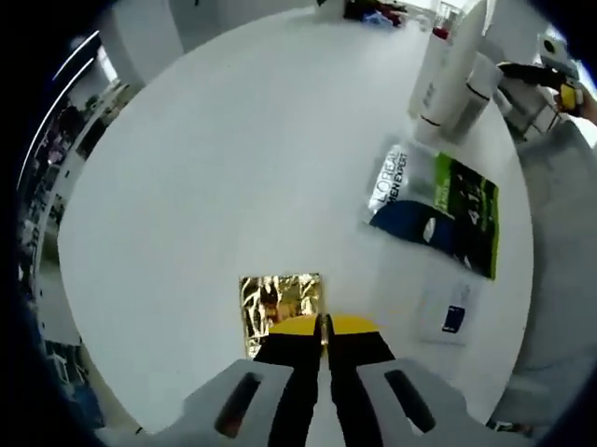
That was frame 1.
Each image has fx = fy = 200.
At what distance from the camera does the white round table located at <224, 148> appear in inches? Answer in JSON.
{"estimate_in": 7.7}
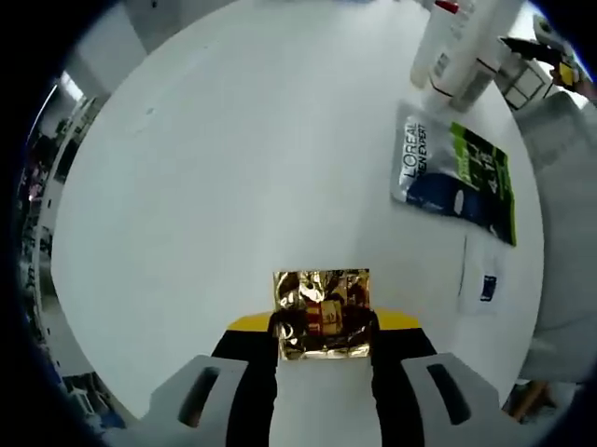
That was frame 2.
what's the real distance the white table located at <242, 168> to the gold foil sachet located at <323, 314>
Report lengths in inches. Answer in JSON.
{"estimate_in": 5.0}
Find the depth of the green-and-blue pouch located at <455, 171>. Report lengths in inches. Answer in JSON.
{"estimate_in": 5.5}
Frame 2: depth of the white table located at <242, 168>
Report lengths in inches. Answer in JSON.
{"estimate_in": 5.8}
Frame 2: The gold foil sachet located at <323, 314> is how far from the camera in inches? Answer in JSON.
{"estimate_in": 4.5}
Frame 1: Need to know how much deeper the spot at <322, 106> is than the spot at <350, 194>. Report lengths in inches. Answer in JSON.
{"estimate_in": 1.7}
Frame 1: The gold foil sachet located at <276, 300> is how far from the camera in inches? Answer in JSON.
{"estimate_in": 5.5}
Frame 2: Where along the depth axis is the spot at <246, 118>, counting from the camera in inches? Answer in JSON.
{"estimate_in": 6.3}
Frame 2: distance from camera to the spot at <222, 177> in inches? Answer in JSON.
{"estimate_in": 5.8}
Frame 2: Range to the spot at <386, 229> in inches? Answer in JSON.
{"estimate_in": 5.3}
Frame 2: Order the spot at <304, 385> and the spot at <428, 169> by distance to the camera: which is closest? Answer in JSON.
{"estimate": "spot at <304, 385>"}
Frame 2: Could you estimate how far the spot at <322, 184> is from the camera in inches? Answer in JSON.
{"estimate_in": 5.6}
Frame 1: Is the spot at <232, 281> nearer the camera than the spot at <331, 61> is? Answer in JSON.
{"estimate": true}
